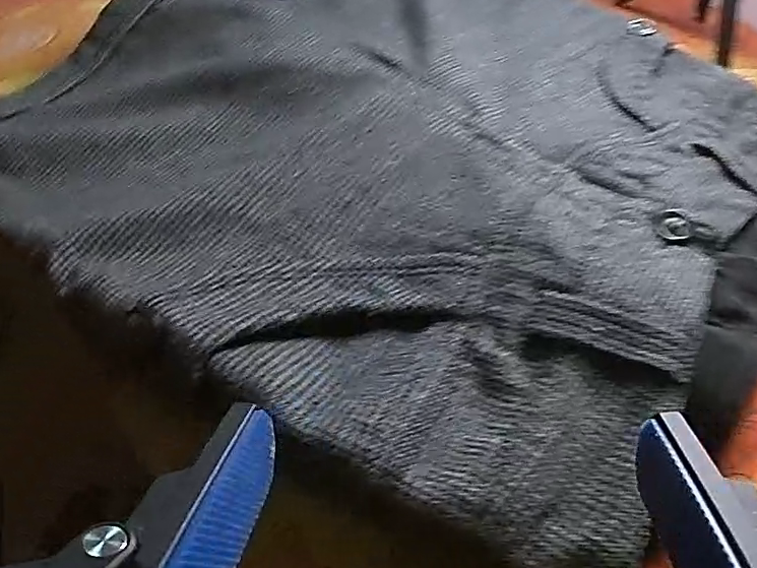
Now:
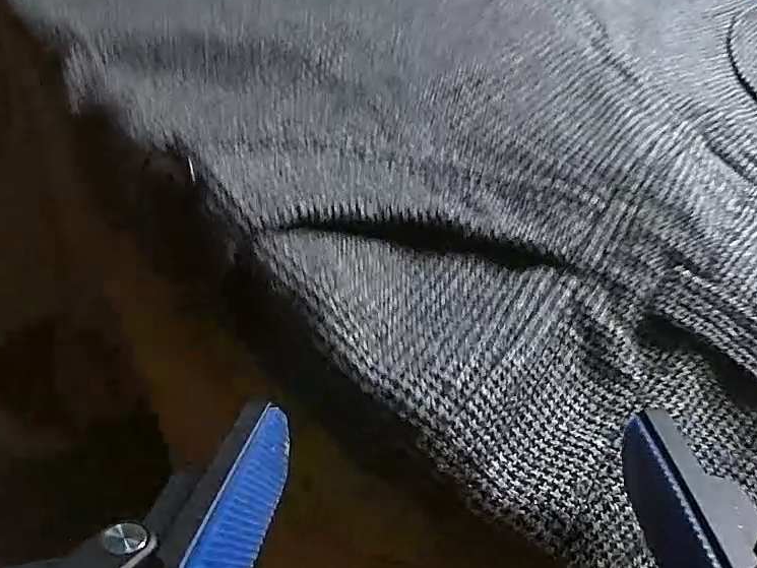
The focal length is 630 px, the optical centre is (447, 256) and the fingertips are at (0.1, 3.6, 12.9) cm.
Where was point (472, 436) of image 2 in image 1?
[389, 456]
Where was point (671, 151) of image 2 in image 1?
[536, 197]
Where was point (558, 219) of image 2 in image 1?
[444, 282]
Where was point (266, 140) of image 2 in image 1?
[207, 284]
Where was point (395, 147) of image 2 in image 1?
[308, 263]
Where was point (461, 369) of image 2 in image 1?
[375, 411]
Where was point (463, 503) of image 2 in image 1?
[393, 504]
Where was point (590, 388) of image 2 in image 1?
[486, 402]
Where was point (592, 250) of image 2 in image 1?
[474, 298]
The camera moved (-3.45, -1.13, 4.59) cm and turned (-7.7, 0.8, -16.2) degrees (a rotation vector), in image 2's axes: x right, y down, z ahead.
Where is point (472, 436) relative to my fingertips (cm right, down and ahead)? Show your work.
Match in image 1: (389, 456)
Lens distortion: small
Corrected for the turn = (389, 456) rotated by (7.7, -0.8, 16.2) degrees = (342, 343)
Disparity in x = 342 - 472 = -130 px
Pixels from centre = 342 - 447 = -105 px
Depth = (focal length · move right - pixels from centre · move ahead) / disparity = (630 · (-3.45) - (-105) · 4.59) / (-130) = (-2173.5 - (-481.95)) / (-130) = -1691.55 / (-130) = 13.0 cm
Right of the camera = (x - centre x) · depth / focal length = (472 - 447) · 13.0 / 630 = 0.5 cm
Down from the camera = (y - centre y) · depth / focal length = (436 - 256) · 13.0 / 630 = 3.7 cm
From the fingertips = (right, down, depth) - fingertips = (0.5, 3.7, 13.0) - (0.1, 3.6, 12.9) = (0.4, 0.1, 0.1) cm
If I closed now, would that point be between the fingertips? yes
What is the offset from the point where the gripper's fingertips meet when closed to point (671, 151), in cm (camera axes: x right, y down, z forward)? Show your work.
Match in image 1: (536, 197)
Lens distortion: too large to triangulate
Estimated depth ≈ 21.2 cm
Right of the camera ≈ 8.0 cm
Down from the camera ≈ -3.7 cm
From the fingertips = (right, down, depth) - fingertips = (8.0, -3.7, 21.2) - (0.1, 3.6, 12.9) = (7.9, -7.3, 8.3) cm
If I closed now, would that point be between the fingertips? no
